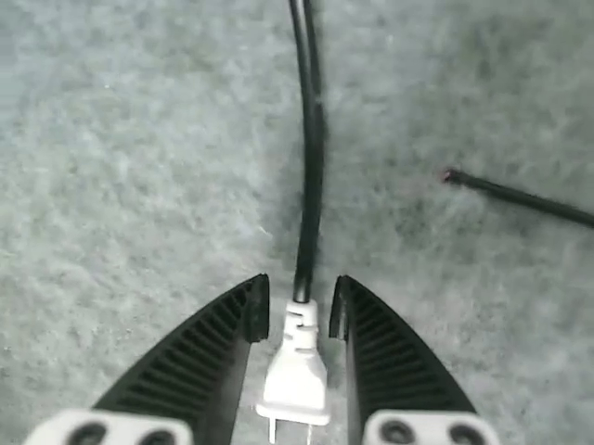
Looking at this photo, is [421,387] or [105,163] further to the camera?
[105,163]

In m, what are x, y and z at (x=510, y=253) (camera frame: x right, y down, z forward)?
(0.061, 0.009, 0.126)

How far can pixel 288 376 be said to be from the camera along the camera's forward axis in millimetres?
132

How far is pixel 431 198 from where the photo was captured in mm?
123

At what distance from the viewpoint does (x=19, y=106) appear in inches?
4.97

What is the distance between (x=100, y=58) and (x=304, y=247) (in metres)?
0.08

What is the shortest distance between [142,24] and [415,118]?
3.19 inches

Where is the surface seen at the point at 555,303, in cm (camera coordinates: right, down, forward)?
(7.6, 2.5, 12.8)

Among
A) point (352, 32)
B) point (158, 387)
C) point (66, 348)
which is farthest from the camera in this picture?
point (66, 348)

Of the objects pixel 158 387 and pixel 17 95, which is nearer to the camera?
pixel 158 387

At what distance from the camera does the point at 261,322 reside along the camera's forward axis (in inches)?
4.63

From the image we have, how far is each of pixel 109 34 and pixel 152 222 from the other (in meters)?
0.06

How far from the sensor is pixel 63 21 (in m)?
0.12

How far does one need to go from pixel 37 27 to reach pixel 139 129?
1.58 inches

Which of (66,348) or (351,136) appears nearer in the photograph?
(351,136)

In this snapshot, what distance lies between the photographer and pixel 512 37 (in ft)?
0.36

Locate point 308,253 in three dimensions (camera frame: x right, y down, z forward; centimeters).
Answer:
(0.1, 0.9, 12.9)

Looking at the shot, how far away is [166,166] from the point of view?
0.13 m

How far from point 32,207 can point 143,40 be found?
0.210 ft

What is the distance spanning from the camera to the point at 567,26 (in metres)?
0.11

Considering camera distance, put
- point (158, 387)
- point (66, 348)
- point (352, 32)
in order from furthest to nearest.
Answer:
point (66, 348)
point (352, 32)
point (158, 387)

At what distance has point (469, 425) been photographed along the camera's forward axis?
7.5cm
